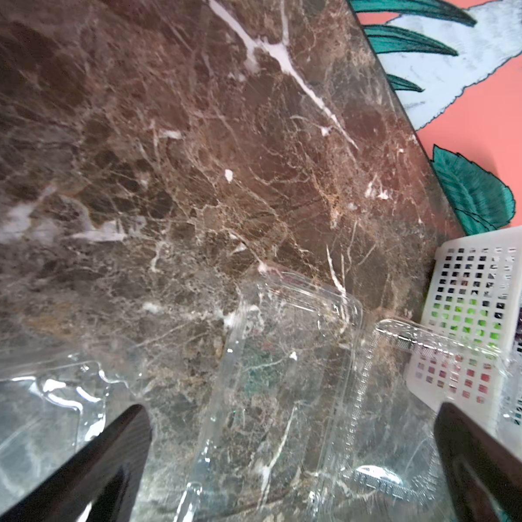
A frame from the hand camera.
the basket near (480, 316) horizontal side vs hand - Right
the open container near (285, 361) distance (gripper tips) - 5 inches
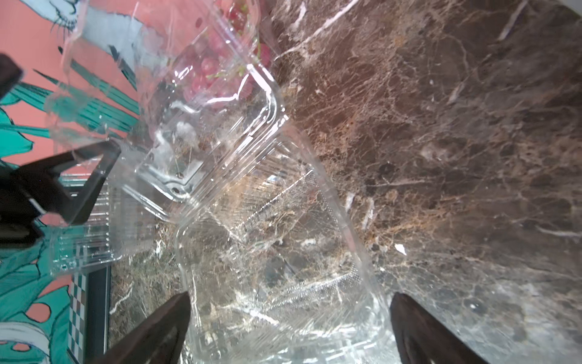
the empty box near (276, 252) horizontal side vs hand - Left
